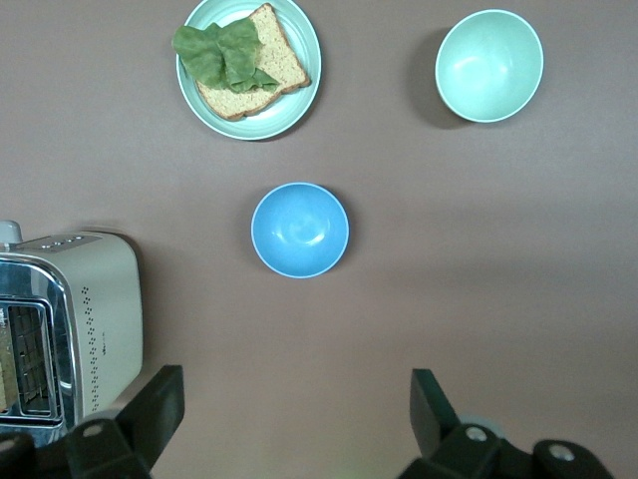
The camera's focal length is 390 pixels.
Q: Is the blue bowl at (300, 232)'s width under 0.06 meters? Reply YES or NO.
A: NO
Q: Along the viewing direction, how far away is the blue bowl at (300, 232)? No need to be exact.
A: Close to 0.58 meters.
